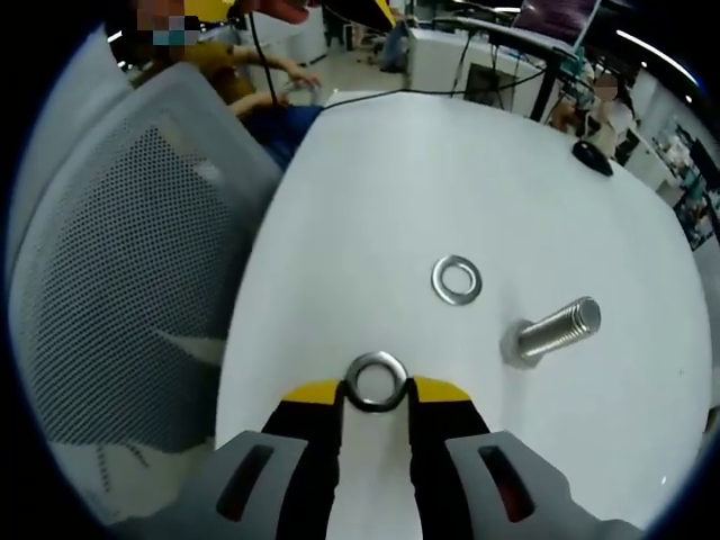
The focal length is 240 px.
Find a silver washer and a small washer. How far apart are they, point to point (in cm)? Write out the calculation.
Silver washer: at (453, 261), depth ≈ 16.1 cm
Small washer: at (374, 359), depth ≈ 13.1 cm
Difference in the image plane ≈ 8.1 cm
Depth difference = 16.1 - 13.1 = 3.0 cm
Distance = √(difference in the image plane² + depth difference²) = √(8.1² + 3.0²) = 8.6 cm
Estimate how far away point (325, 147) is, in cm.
23.0
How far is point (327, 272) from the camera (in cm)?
16.0
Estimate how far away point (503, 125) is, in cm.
27.1
